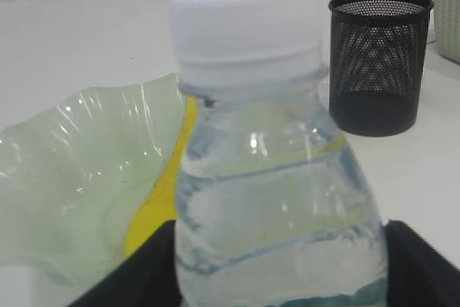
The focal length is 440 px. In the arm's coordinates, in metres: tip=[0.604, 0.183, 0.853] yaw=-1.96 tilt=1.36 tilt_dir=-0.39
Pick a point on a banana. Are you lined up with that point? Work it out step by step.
Banana: pixel (152, 208)
Where the gripper would land if it went straight down: below the image
Error right in the image ≈ -0.073 m
Error up in the image ≈ 0.107 m
Image right, in the arm's axes = (cos(yaw), sin(yaw)) = (cos(-1.96), sin(-1.96)) = (-0.379, -0.925)
Image up, in the arm's axes = (-sin(yaw), cos(yaw)) = (0.925, -0.379)
Move = error right * image right + error up * image up = -0.073 * (-0.379, -0.925) + 0.107 * (0.925, -0.379) = (0.127, 0.027) m
Goal = tip + move = (0.604, 0.183) + (0.127, 0.027) = (0.731, 0.210) m
Length of the move = sqrt(0.127^2 + 0.027^2) = 0.130 m
Lined up (within 0.02 m)? 0.130 >= 0.02, so no
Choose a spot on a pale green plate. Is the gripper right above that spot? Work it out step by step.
Pale green plate: pixel (66, 173)
Where the gripper would land if it went straight down: below the image
Error right in the image ≈ -0.149 m
Error up in the image ≈ 0.164 m
Image right, in the arm's axes = (cos(yaw), sin(yaw)) = (cos(-1.96), sin(-1.96)) = (-0.379, -0.925)
Image up, in the arm's axes = (-sin(yaw), cos(yaw)) = (0.925, -0.379)
Move = error right * image right + error up * image up = -0.149 * (-0.379, -0.925) + 0.164 * (0.925, -0.379) = (0.208, 0.076) m
Goal = tip + move = (0.604, 0.183) + (0.208, 0.076) = (0.812, 0.259) m
Length of the move = sqrt(0.208^2 + 0.076^2) = 0.221 m
Lined up (within 0.02 m)? 0.221 >= 0.02, so no
